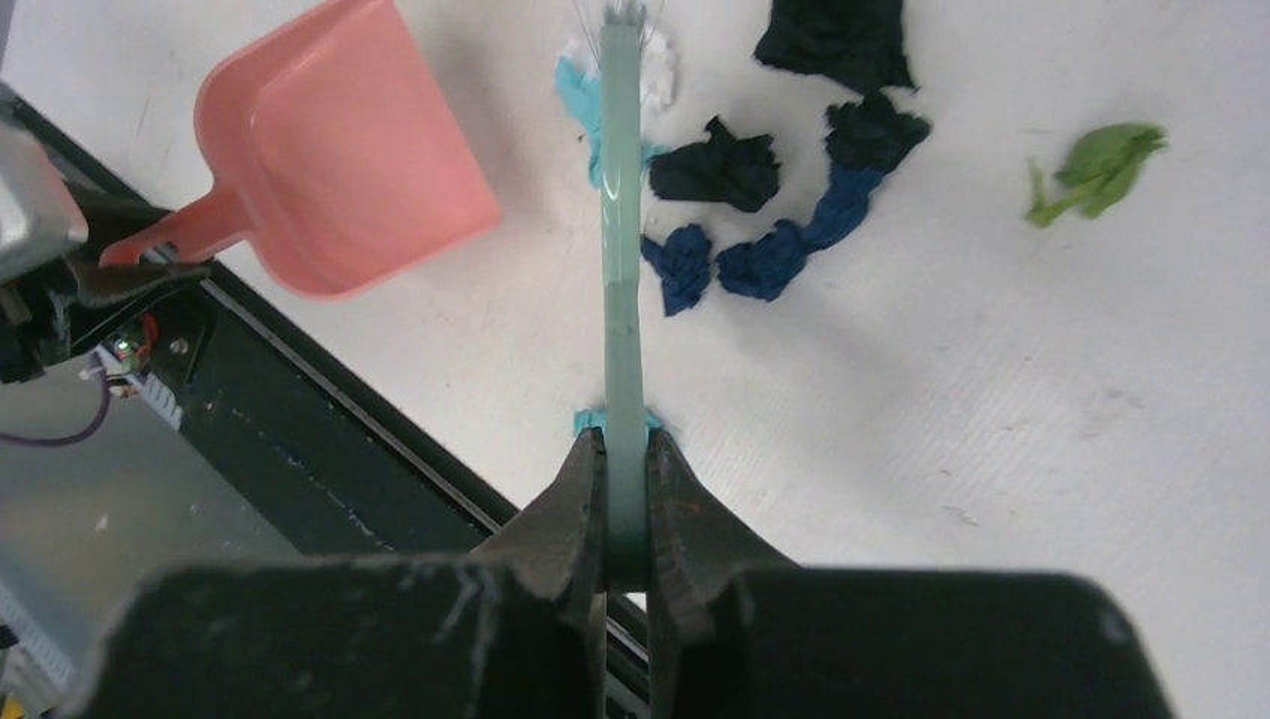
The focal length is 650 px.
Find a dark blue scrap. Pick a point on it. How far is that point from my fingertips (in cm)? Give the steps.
Where the fingertips would meet: at (630, 442), depth ≈ 14.9 cm
Dark blue scrap: at (676, 258), depth ≈ 37.0 cm
Forward = object depth − fingertip depth = 37.0 − 14.9 = 22.1 cm
Right of the fingertips ≈ 2.4 cm
Down from the fingertips ≈ -7.9 cm
Distance = √(forward² + right² + down²) = √(22.1² + 2.4² + (-7.9)²) = 23.6 cm
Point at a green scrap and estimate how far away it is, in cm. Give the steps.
Position in the image: (1109, 156)
Edges: (1078, 141), (1110, 204)
Span in pixels = √((1110 − 1078)² + (204 − 141)²) = 71 px
Actual span ≈ 3.3 cm
Depth = focal length × actual span / span in pixels = 650 × 3.3 / 71 = 30.2 cm
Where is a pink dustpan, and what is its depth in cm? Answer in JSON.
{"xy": [351, 187], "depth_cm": 36.2}
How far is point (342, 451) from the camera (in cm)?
50.4
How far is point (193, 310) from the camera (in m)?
0.548
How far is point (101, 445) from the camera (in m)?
0.623
